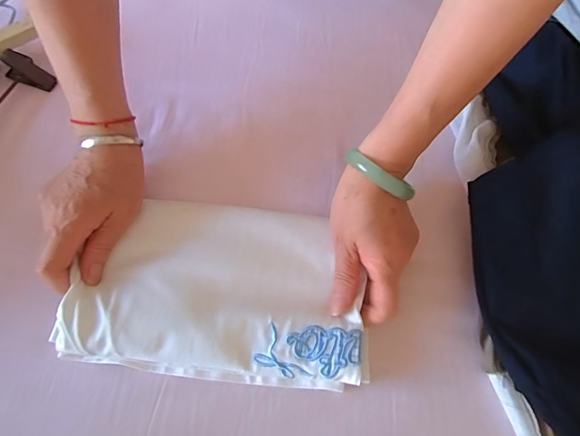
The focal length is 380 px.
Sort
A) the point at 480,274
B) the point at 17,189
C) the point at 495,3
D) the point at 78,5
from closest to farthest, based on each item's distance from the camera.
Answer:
1. the point at 495,3
2. the point at 78,5
3. the point at 480,274
4. the point at 17,189

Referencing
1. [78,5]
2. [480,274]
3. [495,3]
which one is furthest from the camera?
[480,274]

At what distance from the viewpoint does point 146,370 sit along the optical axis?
30.5 centimetres

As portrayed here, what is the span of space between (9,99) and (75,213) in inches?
8.06

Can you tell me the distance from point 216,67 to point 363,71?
0.552ft

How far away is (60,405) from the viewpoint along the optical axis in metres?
0.292

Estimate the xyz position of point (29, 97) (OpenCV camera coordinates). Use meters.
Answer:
(-0.274, -0.127, 0.402)

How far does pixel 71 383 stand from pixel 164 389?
73mm

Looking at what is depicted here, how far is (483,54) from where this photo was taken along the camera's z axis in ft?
0.857

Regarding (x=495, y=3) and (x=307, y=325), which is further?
(x=307, y=325)

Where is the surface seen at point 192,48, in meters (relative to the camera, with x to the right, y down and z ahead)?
(-0.113, -0.196, 0.440)

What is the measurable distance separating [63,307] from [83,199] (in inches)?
3.25

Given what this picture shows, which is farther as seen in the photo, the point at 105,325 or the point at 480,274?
the point at 480,274

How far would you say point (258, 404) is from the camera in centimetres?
30.0

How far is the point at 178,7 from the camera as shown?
47.2 centimetres

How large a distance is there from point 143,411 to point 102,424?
0.100 ft

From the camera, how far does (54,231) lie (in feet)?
0.939

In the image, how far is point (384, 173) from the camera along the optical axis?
29.8 centimetres

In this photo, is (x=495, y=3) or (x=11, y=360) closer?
(x=495, y=3)

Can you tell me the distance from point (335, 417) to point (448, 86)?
26.3 centimetres

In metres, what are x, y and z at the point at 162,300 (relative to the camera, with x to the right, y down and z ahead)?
(-0.099, 0.064, 0.297)

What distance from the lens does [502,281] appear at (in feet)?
1.012

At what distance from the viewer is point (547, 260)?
11.95 inches
